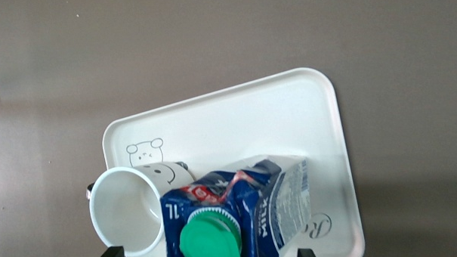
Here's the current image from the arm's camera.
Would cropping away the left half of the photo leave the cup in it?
no
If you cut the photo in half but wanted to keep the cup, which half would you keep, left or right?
left
